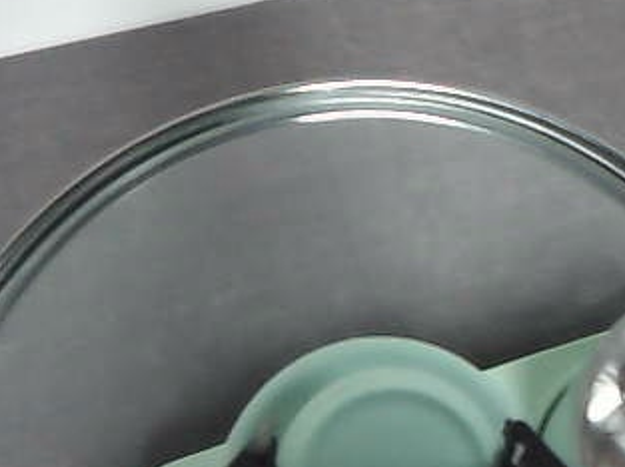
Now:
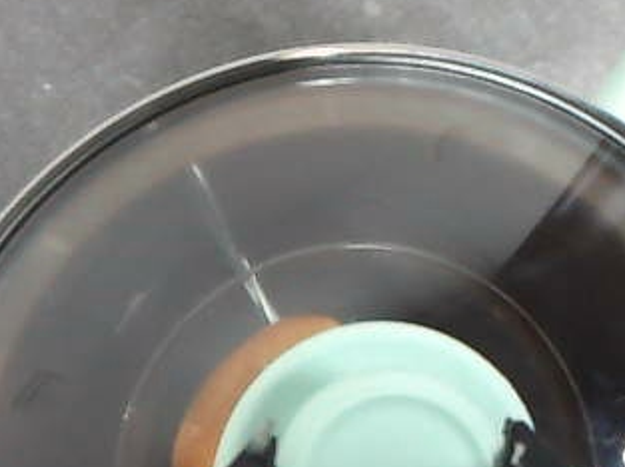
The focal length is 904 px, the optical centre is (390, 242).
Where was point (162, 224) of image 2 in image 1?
out of view
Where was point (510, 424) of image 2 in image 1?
on the gripper
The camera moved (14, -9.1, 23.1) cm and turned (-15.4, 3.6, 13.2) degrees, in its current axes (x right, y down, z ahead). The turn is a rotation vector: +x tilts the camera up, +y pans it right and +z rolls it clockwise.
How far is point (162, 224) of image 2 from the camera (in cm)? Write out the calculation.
In image 1: out of view, so can't triangulate
Depth by eye ≈ 17.3 cm
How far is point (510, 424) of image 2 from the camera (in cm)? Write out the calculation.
In image 1: it moves with the camera, so can't triangulate
Depth by eye ≈ 11.9 cm
